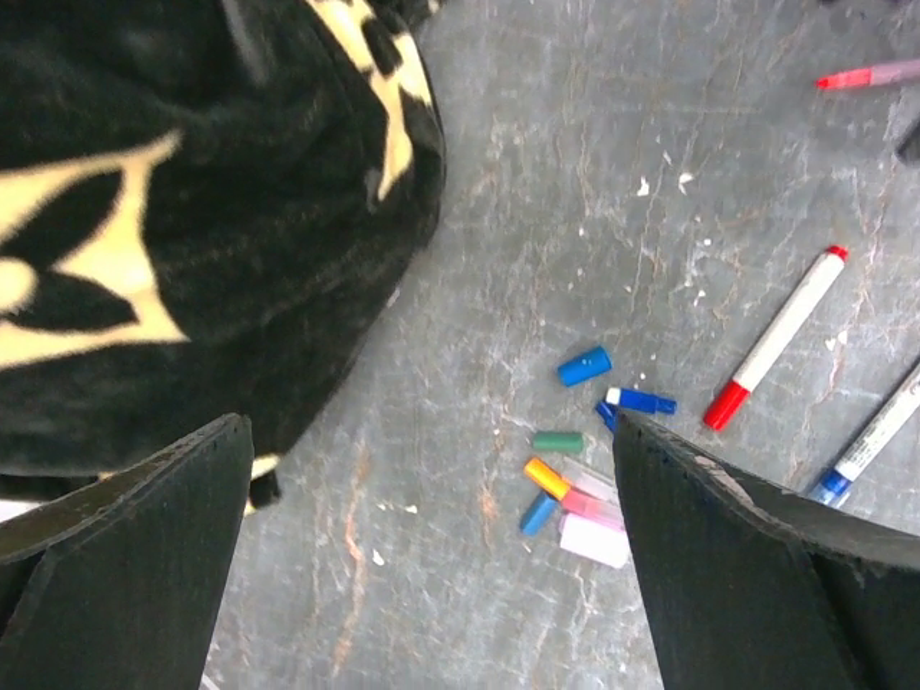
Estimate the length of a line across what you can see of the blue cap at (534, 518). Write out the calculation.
Real span ≈ 3.1 cm
Endpoints: (523, 534), (551, 497)
Span in pixels = √((551 - 523)² + (534 - 497)²) = 46 px
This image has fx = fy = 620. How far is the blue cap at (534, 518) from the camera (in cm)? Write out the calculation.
Depth = focal length × real span / span in pixels = 620 × 3.1 / 46 = 41.8 cm
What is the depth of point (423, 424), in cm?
44.3
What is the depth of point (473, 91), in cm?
43.4
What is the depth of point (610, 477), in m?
0.393
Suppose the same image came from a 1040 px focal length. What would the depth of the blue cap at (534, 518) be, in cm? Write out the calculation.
Depth = focal length × real span / span in pixels = 1040 × 3.1 / 46 = 70.1 cm
